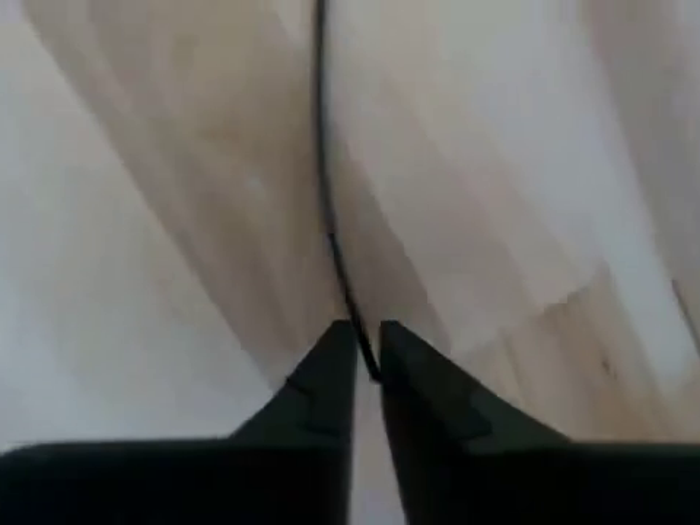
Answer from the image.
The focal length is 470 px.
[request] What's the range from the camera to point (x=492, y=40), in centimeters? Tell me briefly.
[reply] Around 9.4 cm.
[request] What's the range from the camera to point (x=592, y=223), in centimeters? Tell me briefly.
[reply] Around 10.5 cm.
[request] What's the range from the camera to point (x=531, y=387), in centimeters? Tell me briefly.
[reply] Around 11.2 cm.
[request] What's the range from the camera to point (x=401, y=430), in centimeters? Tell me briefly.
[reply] Around 8.0 cm.
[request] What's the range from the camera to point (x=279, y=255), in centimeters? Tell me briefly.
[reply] Around 10.0 cm.
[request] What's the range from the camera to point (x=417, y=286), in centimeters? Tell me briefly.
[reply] Around 10.4 cm.
